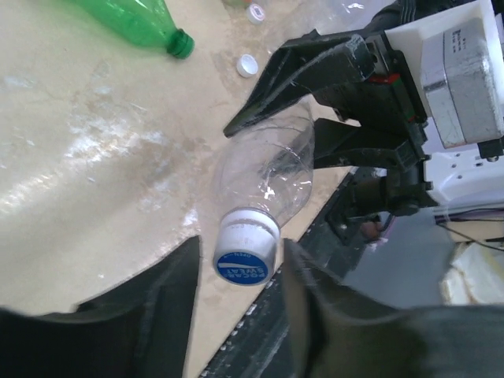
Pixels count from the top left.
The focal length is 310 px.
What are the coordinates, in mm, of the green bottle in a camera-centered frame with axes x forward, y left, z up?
330, 122, 185

